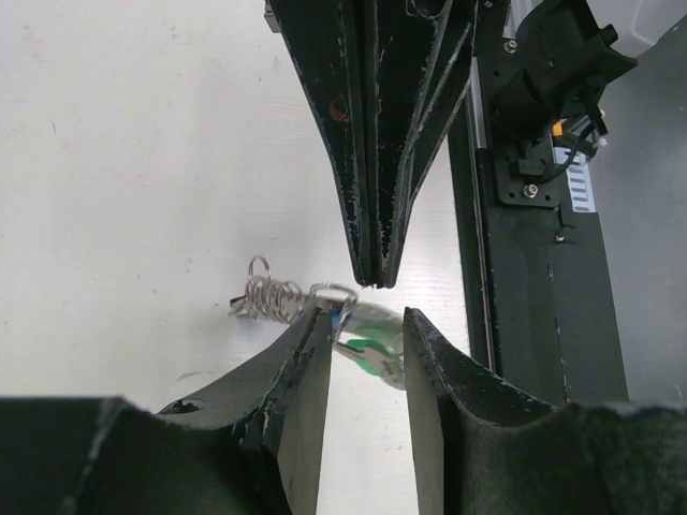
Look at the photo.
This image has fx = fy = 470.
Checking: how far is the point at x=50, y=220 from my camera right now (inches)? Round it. 15 in
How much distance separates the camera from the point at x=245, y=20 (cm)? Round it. 45 cm
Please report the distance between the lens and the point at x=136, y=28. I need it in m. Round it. 0.43 m
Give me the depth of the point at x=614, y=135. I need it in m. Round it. 0.50 m
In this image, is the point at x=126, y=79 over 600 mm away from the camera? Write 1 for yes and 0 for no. 0
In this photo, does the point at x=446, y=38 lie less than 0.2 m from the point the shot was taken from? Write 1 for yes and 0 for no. 1
